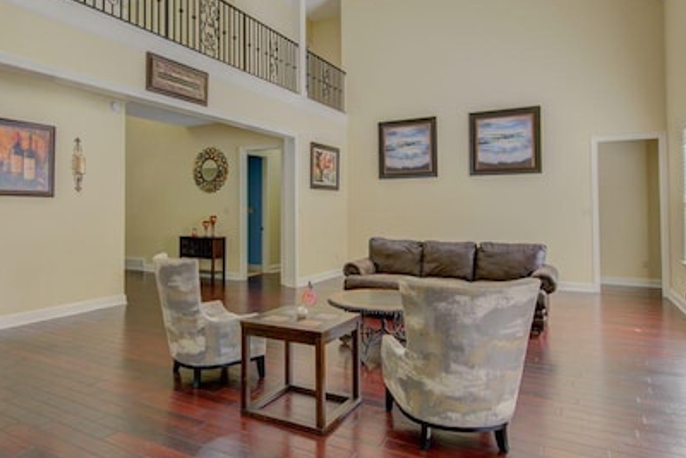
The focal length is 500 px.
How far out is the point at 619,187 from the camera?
8602mm

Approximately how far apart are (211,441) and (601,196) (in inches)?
311

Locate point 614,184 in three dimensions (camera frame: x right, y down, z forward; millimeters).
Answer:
(4295, -753, 8625)

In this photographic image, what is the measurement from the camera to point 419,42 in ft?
28.7

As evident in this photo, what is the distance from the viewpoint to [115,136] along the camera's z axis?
232 inches

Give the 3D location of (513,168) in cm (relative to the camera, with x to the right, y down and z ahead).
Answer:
(264, -98, 825)

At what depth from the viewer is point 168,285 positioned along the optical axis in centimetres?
334

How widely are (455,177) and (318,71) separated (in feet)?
10.1

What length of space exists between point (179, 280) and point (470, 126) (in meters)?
6.38

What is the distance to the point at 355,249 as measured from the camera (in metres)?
9.34

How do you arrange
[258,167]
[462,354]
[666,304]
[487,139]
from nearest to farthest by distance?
[462,354] → [666,304] → [487,139] → [258,167]

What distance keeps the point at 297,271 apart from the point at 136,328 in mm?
3219

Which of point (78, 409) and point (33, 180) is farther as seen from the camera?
point (33, 180)

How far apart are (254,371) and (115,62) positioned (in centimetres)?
312

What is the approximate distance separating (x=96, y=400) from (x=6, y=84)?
11.8 ft

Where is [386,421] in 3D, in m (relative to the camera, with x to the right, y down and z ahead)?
(0.23, 1.11, 3.03)

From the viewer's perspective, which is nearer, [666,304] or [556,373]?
[556,373]

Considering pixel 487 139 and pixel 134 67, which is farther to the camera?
pixel 487 139

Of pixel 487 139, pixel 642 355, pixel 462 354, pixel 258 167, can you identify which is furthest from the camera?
pixel 258 167

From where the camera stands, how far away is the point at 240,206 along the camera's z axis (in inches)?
331

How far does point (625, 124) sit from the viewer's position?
7716 mm

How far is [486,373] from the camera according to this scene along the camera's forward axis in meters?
2.57

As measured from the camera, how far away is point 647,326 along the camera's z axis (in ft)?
18.6
